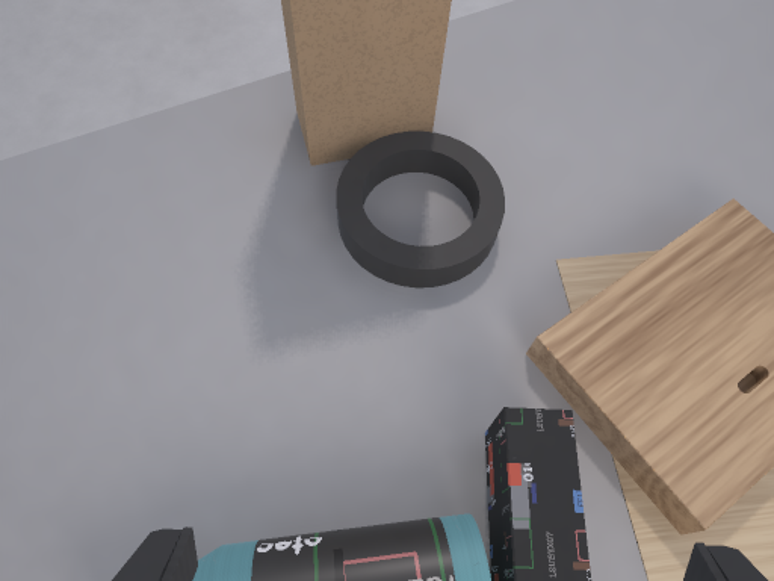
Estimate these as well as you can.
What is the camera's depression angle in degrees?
63 deg
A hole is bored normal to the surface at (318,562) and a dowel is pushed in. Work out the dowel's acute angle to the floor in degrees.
59 deg
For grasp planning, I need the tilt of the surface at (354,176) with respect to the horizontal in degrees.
0 deg
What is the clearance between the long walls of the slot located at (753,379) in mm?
8 mm
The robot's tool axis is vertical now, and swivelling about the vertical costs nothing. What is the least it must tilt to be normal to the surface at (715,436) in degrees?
0 deg
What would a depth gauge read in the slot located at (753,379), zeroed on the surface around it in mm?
12 mm
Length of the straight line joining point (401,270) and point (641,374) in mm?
147 mm
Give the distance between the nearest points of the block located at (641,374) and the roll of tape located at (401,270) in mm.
62 mm
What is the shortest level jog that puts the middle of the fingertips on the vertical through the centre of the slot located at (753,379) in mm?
222 mm
